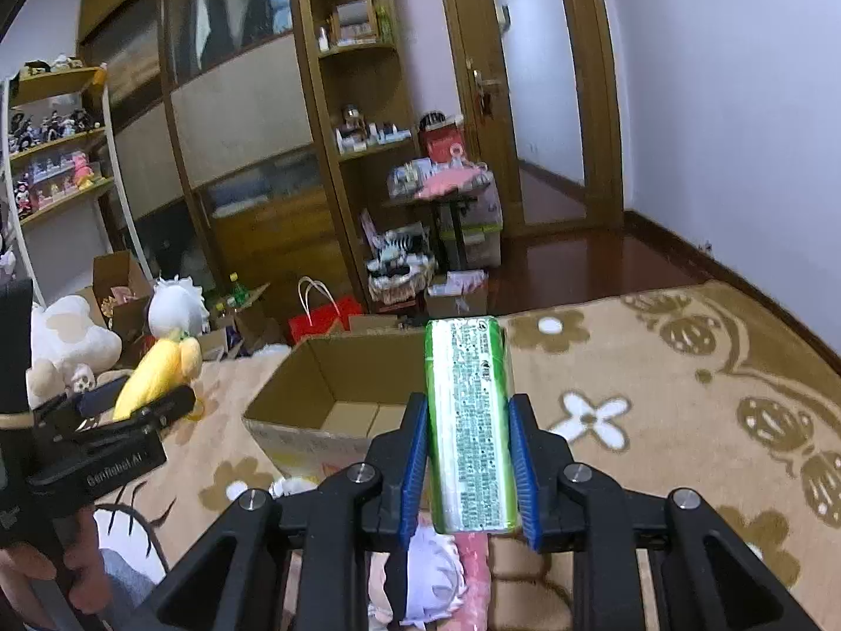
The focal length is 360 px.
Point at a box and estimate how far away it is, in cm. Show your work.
Pixel: (471, 304)
Edges: (427, 310), (487, 297)
Size in the image = √((487 - 427)² + (310 - 297)²) = 61 px
Actual size ≈ 23.5 cm
Depth = focal length · actual size / size in the image = 360 · 23.5 / 61 = 138.7 cm
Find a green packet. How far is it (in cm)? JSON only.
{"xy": [465, 371], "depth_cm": 12.2}
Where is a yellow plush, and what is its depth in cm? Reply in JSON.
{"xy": [171, 363], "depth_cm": 16.9}
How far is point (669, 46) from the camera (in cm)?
117.6
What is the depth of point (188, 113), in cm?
101.7
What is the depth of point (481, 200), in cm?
155.5
